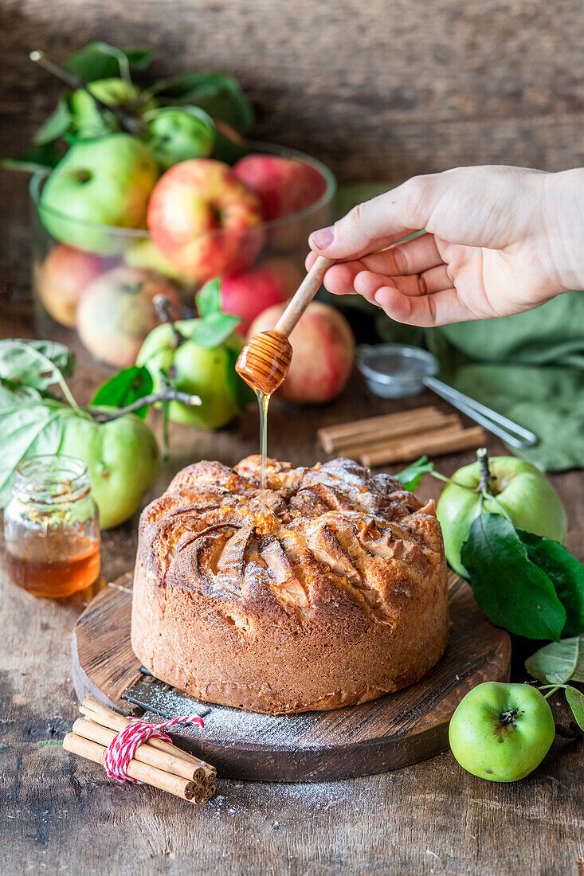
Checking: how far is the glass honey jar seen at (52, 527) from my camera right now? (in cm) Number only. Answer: 83.4
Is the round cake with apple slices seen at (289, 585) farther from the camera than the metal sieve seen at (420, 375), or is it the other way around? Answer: metal sieve
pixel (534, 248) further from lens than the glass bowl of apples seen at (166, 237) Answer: No.
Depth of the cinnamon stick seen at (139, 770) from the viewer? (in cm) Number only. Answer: 71.3
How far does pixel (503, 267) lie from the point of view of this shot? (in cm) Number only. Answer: 79.4
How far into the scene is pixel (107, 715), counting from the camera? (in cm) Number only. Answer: 73.6
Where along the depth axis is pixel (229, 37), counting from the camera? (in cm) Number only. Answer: 120.4
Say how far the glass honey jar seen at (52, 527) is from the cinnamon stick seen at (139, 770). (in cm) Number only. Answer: 18.0
